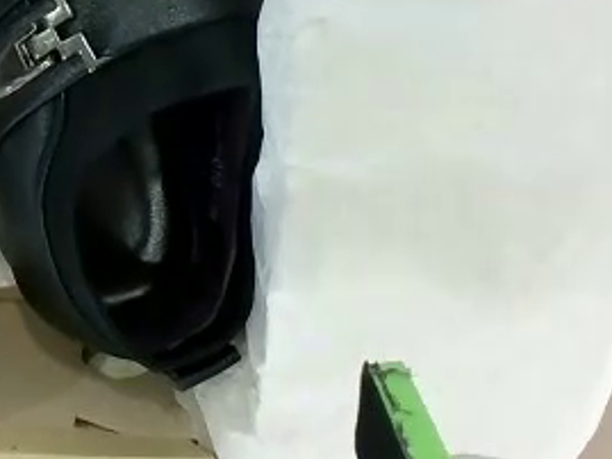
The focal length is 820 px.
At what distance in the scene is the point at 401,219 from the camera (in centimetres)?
21.9

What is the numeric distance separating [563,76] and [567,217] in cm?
4.3

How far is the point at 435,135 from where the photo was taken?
20.8 cm

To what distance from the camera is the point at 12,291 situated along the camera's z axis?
33.9cm

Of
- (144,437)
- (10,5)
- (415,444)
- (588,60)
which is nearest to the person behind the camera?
(415,444)

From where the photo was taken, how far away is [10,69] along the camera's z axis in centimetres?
19.2

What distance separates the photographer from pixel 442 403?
25.0 centimetres

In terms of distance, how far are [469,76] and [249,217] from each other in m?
0.068

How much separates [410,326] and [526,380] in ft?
0.157

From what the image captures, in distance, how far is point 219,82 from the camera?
195 millimetres

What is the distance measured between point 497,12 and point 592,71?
0.116ft

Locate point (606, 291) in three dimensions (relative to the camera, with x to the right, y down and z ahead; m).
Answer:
(0.093, 0.020, 0.246)

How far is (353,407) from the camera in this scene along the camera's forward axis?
24.7 cm

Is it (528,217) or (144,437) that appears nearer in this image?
(528,217)

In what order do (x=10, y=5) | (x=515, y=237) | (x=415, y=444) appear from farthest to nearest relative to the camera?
1. (x=515, y=237)
2. (x=10, y=5)
3. (x=415, y=444)

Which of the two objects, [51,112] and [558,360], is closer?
[51,112]

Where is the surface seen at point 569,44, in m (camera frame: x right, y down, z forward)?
(0.070, -0.046, 0.204)

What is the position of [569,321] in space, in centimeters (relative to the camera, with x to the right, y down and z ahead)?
(8.2, 2.9, 24.8)

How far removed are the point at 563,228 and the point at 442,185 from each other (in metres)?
0.043

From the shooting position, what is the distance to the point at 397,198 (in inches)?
8.46

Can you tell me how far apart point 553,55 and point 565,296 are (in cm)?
7.6

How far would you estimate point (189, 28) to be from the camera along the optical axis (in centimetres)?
19.0

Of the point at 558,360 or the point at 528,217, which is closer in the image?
the point at 528,217
